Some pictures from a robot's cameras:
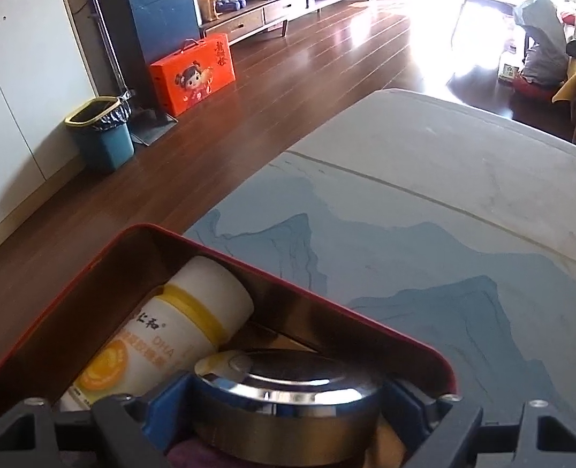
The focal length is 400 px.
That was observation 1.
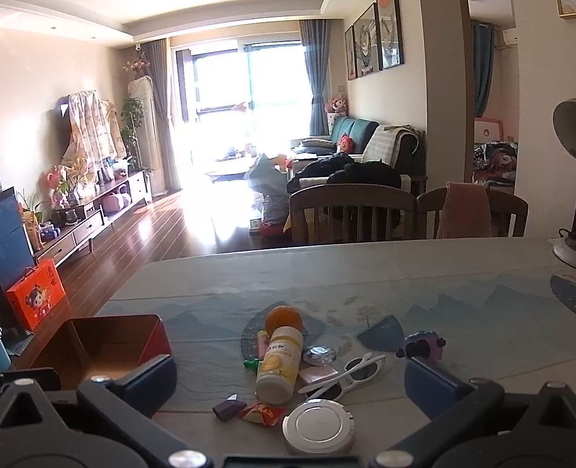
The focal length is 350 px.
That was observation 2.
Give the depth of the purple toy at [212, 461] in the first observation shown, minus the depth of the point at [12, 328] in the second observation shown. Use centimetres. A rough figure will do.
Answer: -158 centimeters.
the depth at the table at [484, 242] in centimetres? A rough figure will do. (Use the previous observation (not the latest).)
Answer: 26 centimeters.
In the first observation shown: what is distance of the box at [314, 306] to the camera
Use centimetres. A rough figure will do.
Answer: 18 centimeters.
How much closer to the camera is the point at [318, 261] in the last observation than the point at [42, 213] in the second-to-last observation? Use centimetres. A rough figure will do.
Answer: 80 centimeters.
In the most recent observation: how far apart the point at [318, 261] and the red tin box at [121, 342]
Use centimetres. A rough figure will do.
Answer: 42 centimeters.
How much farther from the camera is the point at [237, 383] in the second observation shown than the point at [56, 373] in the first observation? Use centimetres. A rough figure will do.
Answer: 23 centimeters.
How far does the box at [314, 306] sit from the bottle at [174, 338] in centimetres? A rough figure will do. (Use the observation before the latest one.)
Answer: 7 centimeters.
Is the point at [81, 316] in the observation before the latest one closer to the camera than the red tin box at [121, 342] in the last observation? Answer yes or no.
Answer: Yes.
